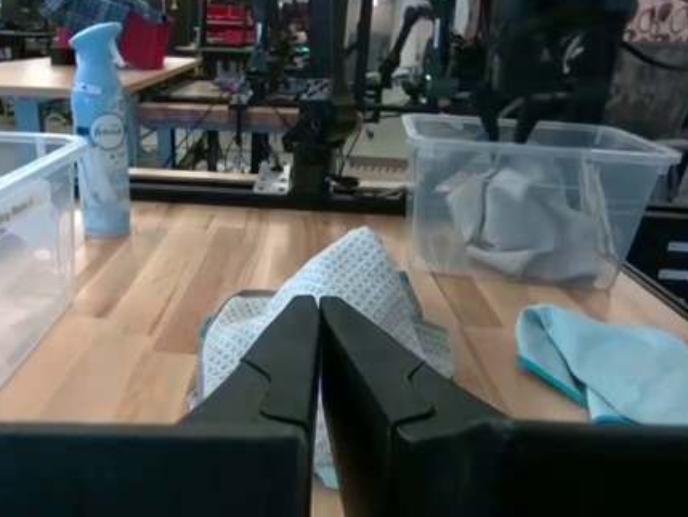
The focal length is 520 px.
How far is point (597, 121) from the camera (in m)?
0.687
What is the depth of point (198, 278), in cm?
54.4
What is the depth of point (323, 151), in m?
0.743
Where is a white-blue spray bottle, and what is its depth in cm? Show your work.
Location: (98, 98)
Edge pixels: (93, 25), (106, 235)
Size in pixels = √((106 - 93)² + (235 - 25)²) = 210 px
Actual size ≈ 24.0 cm
Depth = focal length · actual size / size in pixels = 520 · 24.0 / 210 = 59.4 cm
